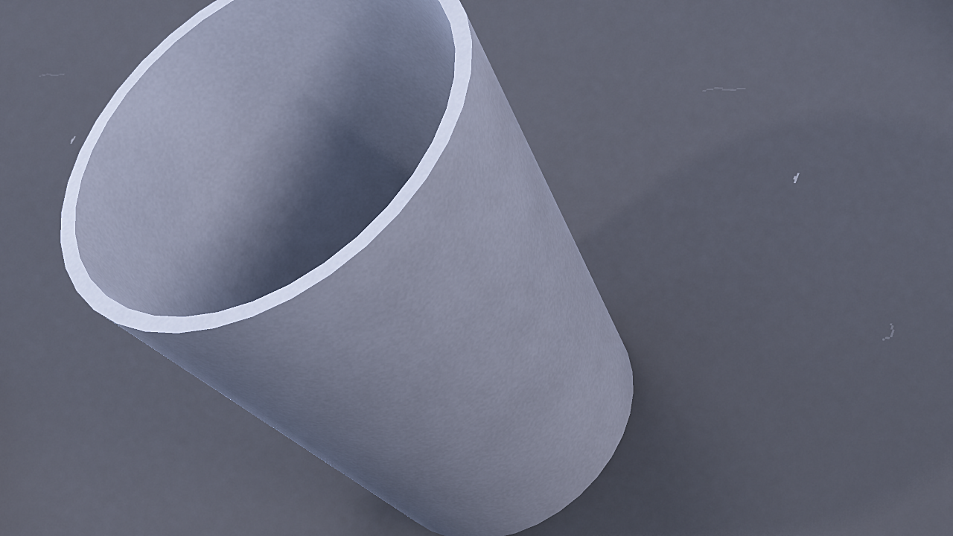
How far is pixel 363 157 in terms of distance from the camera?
0.349 m

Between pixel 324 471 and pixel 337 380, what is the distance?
0.295 feet

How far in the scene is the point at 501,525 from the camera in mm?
342

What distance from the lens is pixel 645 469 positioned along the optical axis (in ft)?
1.114

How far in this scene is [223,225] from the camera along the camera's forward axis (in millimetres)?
340

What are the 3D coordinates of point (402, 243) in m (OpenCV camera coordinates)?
(-0.011, -0.004, 0.275)

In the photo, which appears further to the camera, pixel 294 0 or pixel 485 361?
pixel 294 0

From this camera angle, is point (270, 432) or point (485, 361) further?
point (270, 432)

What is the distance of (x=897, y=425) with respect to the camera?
32.0cm

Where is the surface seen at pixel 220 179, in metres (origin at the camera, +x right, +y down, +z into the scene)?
(-0.048, -0.017, 0.339)

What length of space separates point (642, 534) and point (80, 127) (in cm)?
22.9

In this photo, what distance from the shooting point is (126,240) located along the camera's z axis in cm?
31.9

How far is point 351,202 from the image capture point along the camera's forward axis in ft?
1.163

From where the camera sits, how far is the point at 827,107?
37.1 cm

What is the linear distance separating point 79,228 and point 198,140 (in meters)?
0.035

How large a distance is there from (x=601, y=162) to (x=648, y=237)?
27 millimetres

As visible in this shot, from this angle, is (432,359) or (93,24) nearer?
(432,359)
